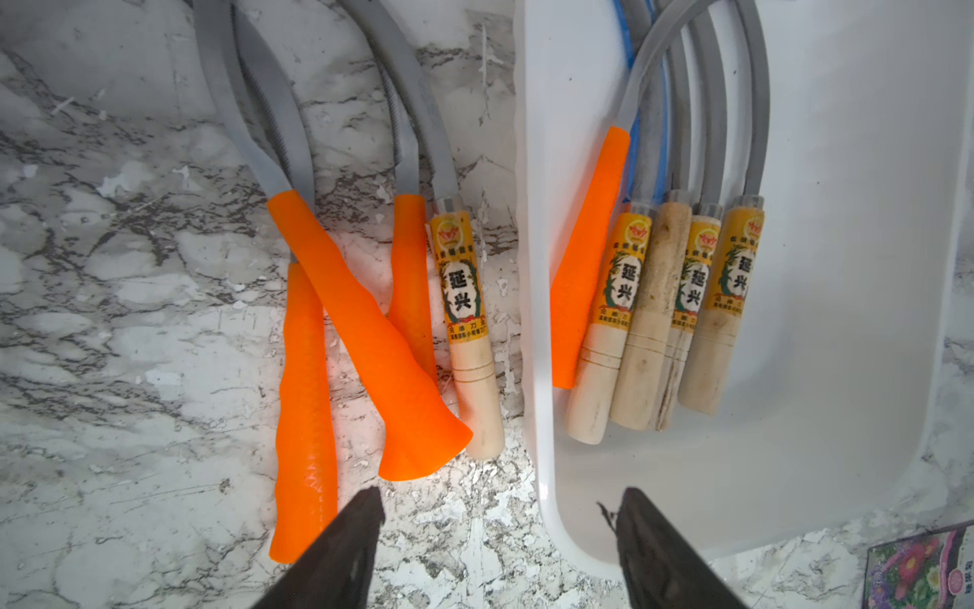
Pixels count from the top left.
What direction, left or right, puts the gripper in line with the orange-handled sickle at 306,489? left
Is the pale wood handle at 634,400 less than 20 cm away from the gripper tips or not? yep
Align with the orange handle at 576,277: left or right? right
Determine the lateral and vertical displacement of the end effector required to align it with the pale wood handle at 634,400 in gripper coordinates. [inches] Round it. right 3 in, down 2 in
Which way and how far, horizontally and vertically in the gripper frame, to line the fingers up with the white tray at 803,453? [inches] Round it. right 8 in, down 3 in
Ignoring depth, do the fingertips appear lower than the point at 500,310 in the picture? yep
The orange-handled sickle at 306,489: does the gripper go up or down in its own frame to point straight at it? down
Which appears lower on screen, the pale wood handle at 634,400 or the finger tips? the finger tips
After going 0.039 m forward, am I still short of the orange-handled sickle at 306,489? yep
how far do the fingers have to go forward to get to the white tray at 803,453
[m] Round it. 0.09 m
